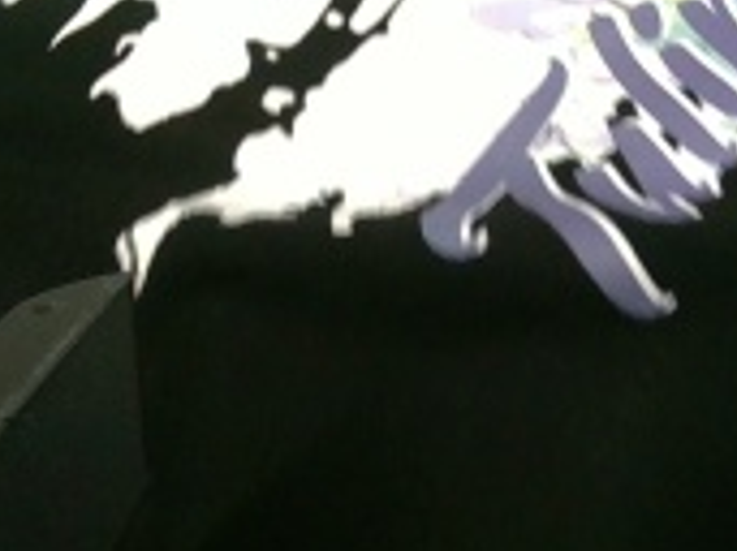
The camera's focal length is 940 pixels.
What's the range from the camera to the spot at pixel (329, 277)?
13.9 cm
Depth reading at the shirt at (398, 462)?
12.7 cm
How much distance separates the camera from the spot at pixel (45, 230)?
14.6 cm
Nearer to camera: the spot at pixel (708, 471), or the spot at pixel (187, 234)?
the spot at pixel (708, 471)
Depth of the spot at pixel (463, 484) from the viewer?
12.5 cm
